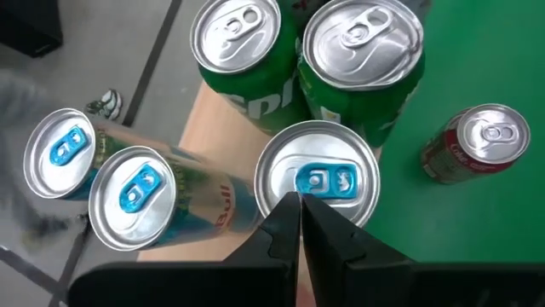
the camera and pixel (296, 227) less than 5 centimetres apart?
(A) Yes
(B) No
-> B
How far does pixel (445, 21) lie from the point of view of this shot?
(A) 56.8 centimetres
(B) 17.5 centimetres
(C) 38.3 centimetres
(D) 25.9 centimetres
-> C
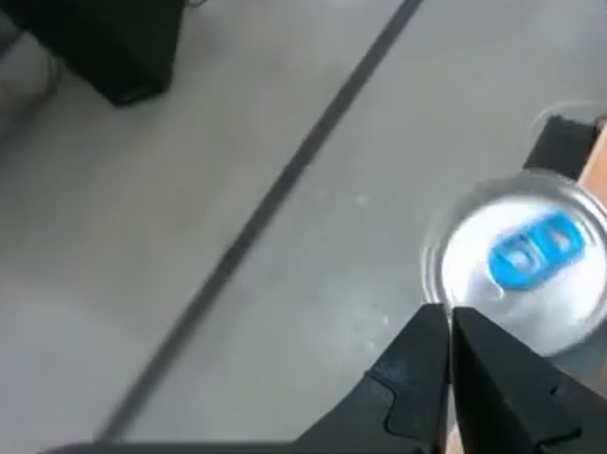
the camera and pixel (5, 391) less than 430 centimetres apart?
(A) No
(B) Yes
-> B
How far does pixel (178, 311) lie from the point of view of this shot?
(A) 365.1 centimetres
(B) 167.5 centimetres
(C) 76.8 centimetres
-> B
